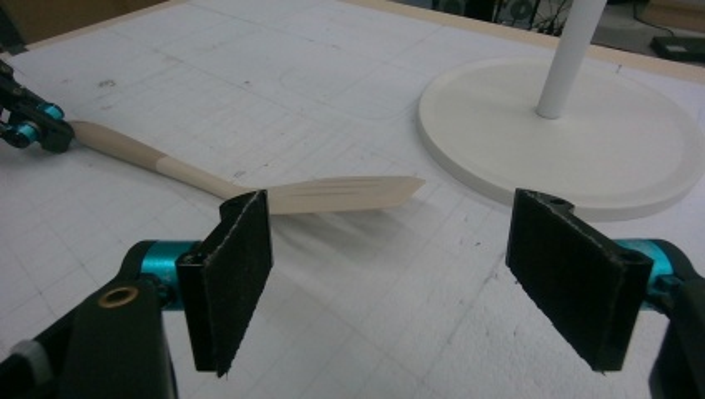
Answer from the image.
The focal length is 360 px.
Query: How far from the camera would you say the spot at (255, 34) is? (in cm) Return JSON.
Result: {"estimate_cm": 46.4}
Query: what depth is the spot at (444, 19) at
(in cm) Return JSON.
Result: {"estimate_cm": 47.1}
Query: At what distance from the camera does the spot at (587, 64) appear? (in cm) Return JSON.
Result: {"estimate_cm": 34.4}
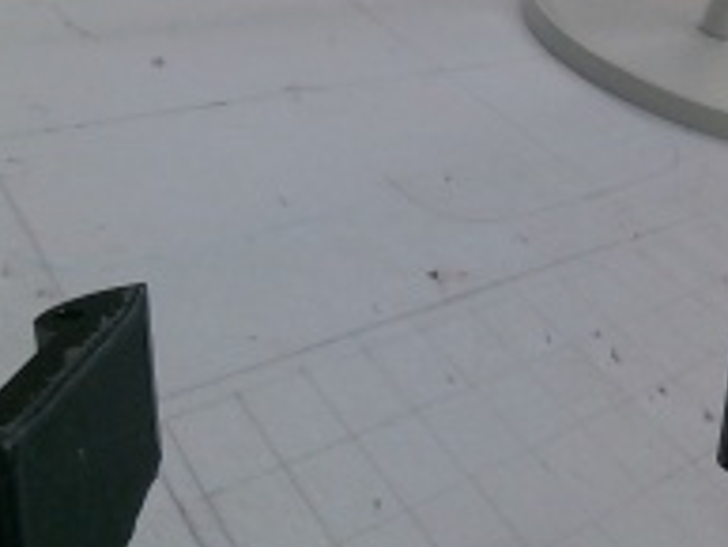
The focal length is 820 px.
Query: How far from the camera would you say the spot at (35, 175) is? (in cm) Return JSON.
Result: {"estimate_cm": 26.3}
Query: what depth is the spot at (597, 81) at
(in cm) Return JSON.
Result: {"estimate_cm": 39.1}
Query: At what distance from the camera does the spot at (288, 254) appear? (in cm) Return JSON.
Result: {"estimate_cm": 25.5}
